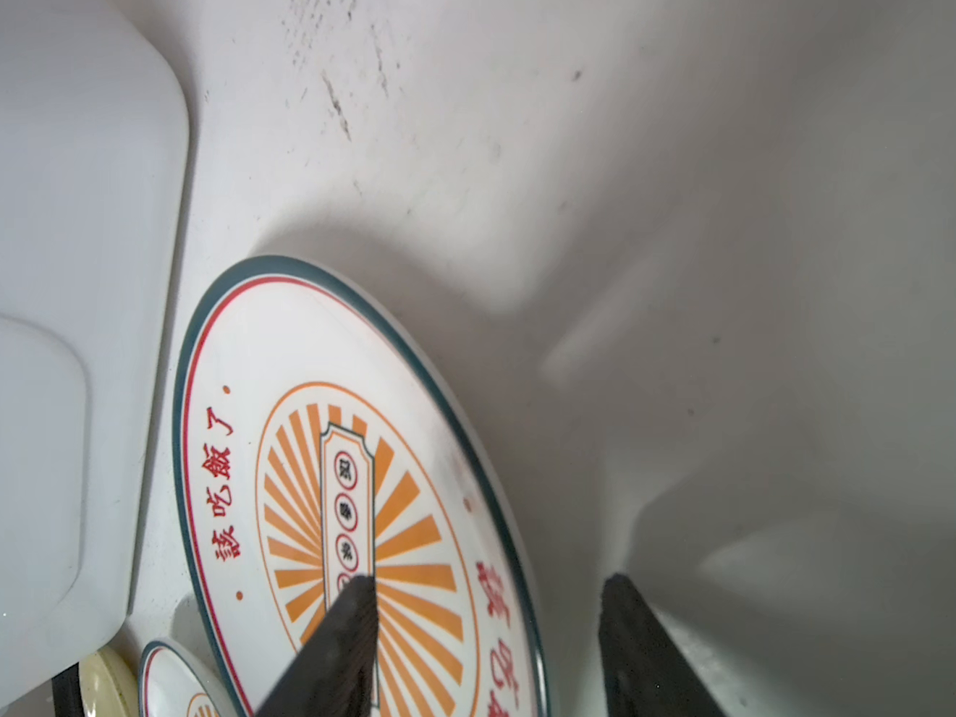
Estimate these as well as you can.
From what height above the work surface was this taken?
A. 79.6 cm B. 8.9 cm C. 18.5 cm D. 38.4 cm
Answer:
B
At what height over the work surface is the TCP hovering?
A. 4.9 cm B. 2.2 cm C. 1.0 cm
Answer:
B
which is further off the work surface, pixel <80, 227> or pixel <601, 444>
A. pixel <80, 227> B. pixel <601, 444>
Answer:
A
